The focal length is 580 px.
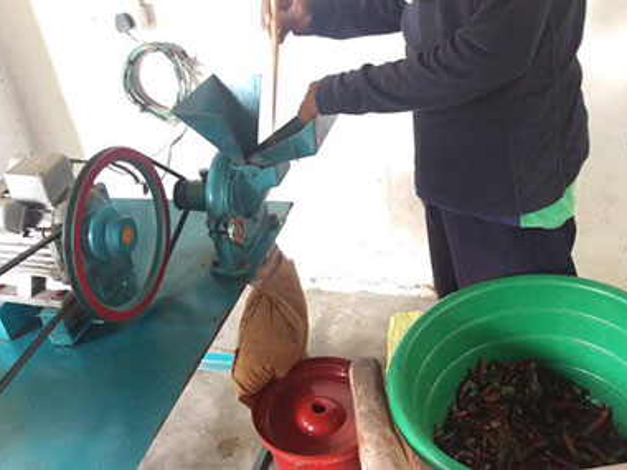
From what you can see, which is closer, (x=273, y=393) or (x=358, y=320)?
(x=273, y=393)

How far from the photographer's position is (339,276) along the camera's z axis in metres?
2.60

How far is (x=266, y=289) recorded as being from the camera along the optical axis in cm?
164

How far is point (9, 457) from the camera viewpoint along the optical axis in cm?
101

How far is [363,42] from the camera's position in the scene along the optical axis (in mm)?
1982

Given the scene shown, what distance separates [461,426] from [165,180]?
180 cm

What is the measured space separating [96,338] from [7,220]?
0.34 m

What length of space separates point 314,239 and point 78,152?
1.09m

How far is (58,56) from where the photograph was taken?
7.24 feet

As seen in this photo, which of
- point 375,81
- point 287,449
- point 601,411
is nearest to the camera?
point 601,411

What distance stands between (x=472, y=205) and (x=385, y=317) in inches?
48.8

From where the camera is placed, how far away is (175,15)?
204 cm

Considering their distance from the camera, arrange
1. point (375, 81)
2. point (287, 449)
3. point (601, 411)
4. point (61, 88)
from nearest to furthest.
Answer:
point (601, 411) → point (375, 81) → point (287, 449) → point (61, 88)

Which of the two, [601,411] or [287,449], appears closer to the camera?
[601,411]

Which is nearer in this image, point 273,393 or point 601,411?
point 601,411

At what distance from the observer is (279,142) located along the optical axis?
1314 millimetres

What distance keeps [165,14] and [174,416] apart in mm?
1464

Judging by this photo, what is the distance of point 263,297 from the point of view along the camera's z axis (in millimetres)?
1703

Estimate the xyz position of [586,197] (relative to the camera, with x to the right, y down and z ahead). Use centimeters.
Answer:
(97, -13, 214)

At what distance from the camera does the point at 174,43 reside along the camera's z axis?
2.07m

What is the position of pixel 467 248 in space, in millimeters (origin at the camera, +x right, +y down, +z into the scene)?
(358, 31, 1384)

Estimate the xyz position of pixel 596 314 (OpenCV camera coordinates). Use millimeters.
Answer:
(447, 126, 957)

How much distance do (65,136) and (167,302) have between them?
1.43m
